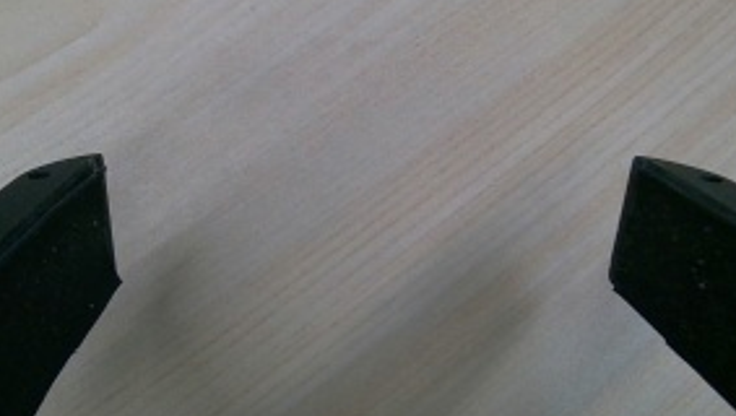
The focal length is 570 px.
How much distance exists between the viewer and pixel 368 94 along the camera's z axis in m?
0.126

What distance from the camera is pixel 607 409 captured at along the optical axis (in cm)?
11.8

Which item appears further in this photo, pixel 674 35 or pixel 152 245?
pixel 674 35

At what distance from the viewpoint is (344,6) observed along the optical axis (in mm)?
130

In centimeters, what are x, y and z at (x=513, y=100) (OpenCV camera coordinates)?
(3.3, -2.5, 13.0)

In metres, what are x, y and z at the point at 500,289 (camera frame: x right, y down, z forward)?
(0.027, 0.017, 0.121)

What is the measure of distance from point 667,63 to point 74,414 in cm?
15.0

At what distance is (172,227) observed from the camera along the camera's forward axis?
114 mm

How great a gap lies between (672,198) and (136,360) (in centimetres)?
9.6

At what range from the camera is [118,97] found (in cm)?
11.8

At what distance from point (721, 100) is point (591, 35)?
33mm

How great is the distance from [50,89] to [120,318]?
0.052m

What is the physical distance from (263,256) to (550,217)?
62 mm

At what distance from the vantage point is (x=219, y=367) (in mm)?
110

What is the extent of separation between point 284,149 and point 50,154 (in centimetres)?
5.0

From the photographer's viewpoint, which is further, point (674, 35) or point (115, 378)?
point (674, 35)

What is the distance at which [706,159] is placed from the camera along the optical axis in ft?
0.438

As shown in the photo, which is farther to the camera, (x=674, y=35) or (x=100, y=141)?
(x=674, y=35)

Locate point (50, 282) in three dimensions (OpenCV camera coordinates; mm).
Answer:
(-42, 10, 72)

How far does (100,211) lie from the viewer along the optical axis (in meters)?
0.085

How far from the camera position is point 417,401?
114 mm
